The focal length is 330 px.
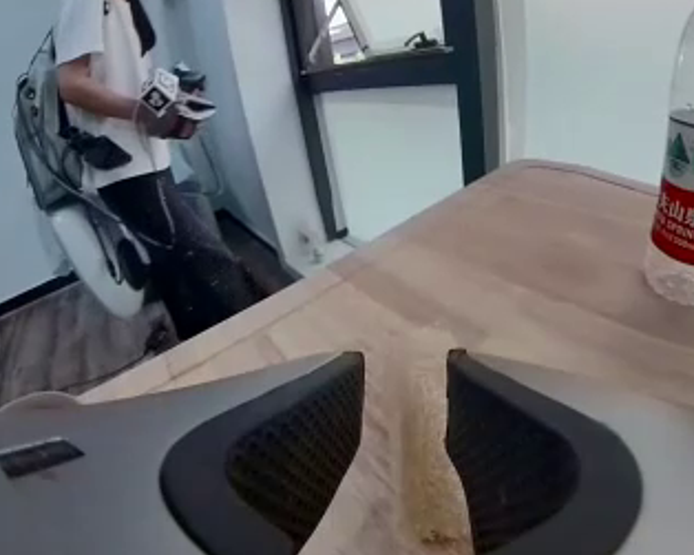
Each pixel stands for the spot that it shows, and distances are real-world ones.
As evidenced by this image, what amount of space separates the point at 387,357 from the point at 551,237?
186mm

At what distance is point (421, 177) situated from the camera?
1.077 meters

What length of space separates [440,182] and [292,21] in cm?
94.3

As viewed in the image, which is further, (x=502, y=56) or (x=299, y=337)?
(x=502, y=56)

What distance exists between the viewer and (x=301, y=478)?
3.59 inches

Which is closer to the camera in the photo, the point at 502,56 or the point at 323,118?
the point at 502,56

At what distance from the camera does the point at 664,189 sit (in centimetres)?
14.8

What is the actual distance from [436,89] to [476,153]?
24.9 centimetres

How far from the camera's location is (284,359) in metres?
0.229

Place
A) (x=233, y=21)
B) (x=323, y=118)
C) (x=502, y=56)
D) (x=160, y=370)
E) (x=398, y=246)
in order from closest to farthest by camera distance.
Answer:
(x=160, y=370)
(x=398, y=246)
(x=502, y=56)
(x=233, y=21)
(x=323, y=118)

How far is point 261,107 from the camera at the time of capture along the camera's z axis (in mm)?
1263

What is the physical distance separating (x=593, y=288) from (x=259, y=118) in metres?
1.375

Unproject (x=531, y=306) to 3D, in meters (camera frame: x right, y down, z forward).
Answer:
(0.126, 0.025, 0.213)

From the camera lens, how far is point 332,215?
5.415ft

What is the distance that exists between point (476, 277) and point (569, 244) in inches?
3.78

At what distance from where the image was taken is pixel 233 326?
26.7 centimetres

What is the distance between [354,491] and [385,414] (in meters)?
0.043

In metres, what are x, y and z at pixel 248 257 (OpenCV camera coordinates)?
(-0.555, -0.099, 1.902)

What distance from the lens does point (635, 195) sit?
0.285m

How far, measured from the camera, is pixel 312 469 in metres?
0.096

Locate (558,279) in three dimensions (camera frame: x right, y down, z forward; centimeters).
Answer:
(15.8, 0.9, 22.5)

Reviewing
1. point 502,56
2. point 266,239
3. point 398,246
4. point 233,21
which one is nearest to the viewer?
point 398,246
